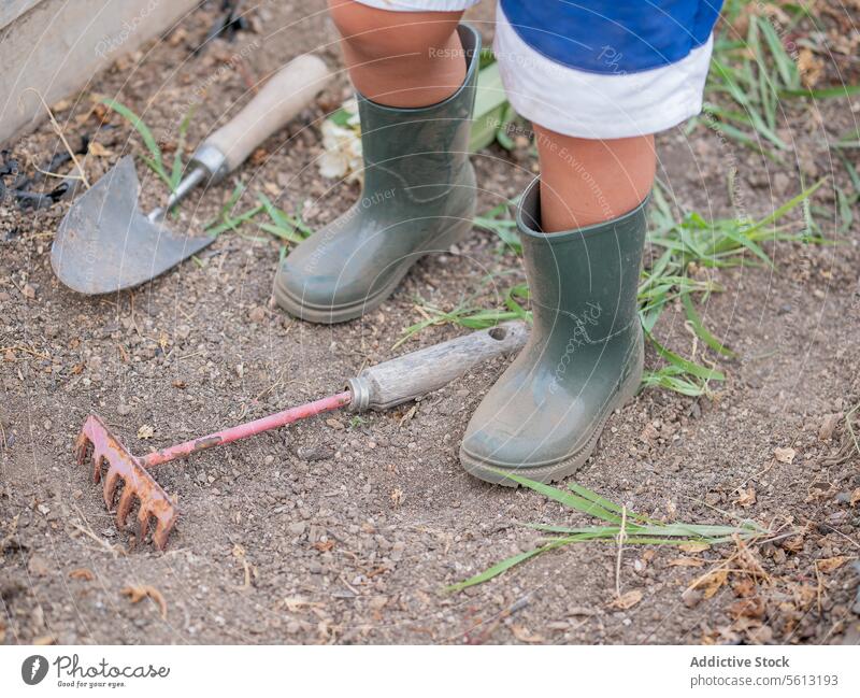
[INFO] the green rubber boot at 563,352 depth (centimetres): 105.7
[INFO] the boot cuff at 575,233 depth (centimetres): 99.5
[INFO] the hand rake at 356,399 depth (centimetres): 108.3
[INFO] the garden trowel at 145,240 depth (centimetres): 120.4
